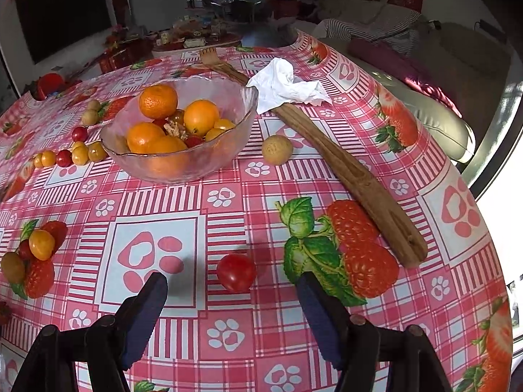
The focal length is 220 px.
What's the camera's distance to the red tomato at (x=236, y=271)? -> around 11.0 centimeters
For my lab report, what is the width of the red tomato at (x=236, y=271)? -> around 2.1 centimeters
